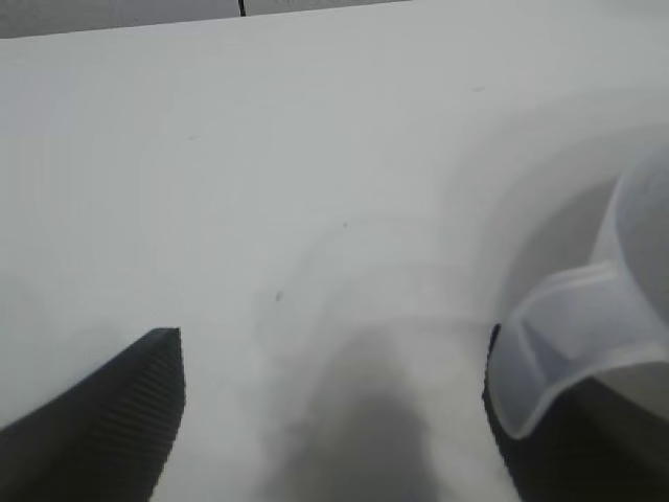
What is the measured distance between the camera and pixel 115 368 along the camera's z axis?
0.10 meters

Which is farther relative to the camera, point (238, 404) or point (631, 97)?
point (631, 97)

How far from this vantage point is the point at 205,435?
15.2 centimetres

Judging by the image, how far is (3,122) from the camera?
262 millimetres

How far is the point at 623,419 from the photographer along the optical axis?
8.1 cm

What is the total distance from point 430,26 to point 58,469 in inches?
11.68

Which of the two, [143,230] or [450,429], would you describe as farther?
[143,230]

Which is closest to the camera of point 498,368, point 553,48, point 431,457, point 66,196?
point 498,368

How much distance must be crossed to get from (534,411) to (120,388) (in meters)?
0.07

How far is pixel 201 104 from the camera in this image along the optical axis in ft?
0.87

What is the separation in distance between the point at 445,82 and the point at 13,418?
226 mm

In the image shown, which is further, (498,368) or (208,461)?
(208,461)

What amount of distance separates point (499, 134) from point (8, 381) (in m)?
0.21

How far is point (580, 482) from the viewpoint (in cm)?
8.2

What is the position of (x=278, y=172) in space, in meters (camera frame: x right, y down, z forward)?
(-0.026, -0.027, 0.228)

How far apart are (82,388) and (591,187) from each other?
0.627 ft

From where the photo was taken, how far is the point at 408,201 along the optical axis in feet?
0.70

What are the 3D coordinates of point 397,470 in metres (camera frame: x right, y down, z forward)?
(0.015, 0.062, 0.143)

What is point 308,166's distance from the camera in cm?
22.9

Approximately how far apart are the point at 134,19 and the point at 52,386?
30.0cm

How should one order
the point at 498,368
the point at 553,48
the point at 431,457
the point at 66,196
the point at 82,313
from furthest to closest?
1. the point at 553,48
2. the point at 66,196
3. the point at 82,313
4. the point at 431,457
5. the point at 498,368

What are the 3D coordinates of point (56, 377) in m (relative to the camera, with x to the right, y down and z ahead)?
(-0.087, 0.043, 0.166)

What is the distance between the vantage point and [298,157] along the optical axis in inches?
9.21
